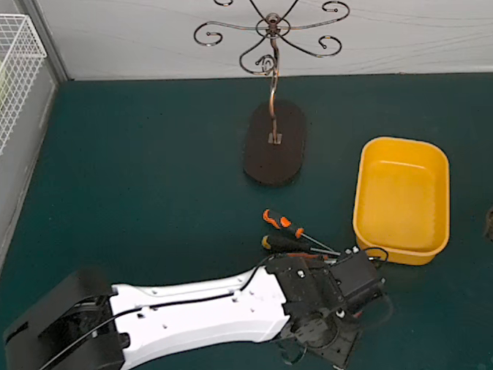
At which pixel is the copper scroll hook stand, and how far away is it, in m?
(261, 57), 0.796 m
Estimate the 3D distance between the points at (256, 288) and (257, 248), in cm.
40.3
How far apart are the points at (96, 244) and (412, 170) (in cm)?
60.2
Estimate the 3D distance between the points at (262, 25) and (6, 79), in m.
0.38
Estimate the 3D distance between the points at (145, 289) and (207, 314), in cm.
6.2
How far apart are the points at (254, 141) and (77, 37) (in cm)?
46.3
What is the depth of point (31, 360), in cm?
45.2
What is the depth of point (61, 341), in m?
0.47
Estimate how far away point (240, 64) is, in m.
0.79
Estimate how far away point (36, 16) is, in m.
1.10
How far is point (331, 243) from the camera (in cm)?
95.9
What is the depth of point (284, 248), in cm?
95.0
